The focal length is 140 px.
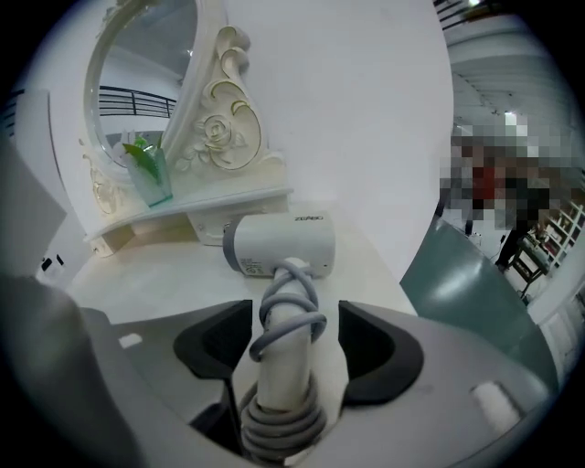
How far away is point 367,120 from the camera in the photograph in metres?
0.215

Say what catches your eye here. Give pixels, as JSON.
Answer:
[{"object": "white hair dryer", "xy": [279, 245]}]

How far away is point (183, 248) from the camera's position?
205 mm

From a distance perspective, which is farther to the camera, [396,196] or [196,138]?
[396,196]

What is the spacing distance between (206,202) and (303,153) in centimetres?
19.4

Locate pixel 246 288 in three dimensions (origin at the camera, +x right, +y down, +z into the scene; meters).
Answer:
(-0.052, 0.061, 0.142)

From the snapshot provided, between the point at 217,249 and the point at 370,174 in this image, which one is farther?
the point at 370,174

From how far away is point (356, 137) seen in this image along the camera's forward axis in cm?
23.5

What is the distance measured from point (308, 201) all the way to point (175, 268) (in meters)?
0.278

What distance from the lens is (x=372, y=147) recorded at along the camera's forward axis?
24.9 centimetres

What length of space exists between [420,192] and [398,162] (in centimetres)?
14.7

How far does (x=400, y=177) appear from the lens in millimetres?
296

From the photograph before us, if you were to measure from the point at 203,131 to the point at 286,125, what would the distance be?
15.6cm

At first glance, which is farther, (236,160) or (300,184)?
(300,184)

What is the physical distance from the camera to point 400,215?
0.368 meters

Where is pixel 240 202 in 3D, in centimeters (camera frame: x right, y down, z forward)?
(-6.9, -4.0, 17.1)

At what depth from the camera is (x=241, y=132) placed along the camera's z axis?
208 mm

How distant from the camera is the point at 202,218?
0.179 metres
